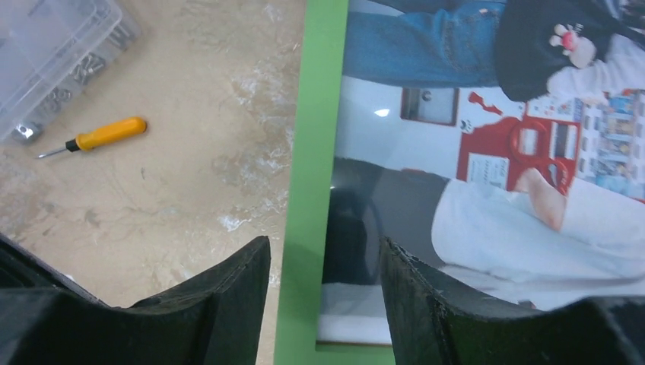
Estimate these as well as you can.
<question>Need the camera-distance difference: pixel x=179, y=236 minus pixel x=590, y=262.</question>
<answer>16.6 centimetres more distance.</answer>
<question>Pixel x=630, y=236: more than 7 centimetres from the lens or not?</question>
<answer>Yes</answer>
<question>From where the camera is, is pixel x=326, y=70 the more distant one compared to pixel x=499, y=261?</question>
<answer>No</answer>
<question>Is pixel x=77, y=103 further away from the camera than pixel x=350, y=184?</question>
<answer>Yes</answer>
